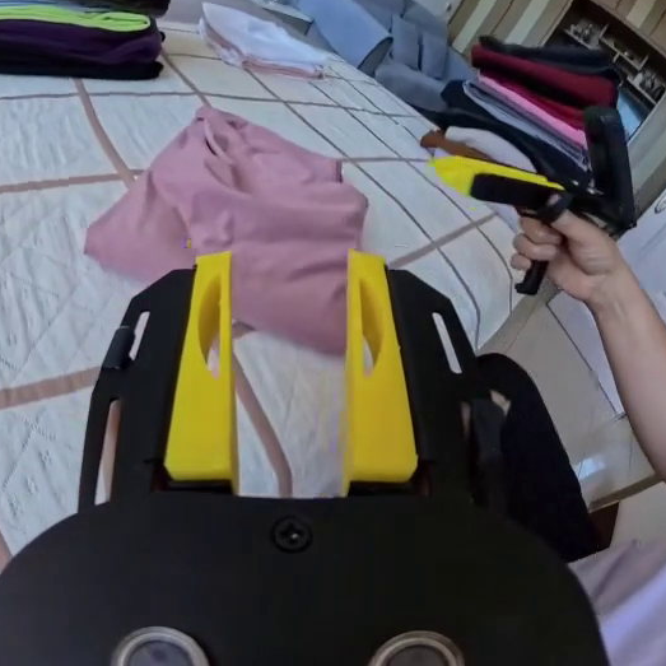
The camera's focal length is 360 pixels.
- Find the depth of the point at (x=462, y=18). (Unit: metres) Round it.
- It's roughly 2.62 m from the lens.
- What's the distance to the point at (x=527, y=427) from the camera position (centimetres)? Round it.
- Maybe 47 cm.
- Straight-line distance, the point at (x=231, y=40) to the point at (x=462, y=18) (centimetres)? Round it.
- It comes to 365 cm.
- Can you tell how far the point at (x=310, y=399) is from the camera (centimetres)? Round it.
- Its depth is about 27 cm.
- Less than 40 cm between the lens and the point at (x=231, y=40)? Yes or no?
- no
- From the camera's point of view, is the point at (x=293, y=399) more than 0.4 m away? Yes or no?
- no
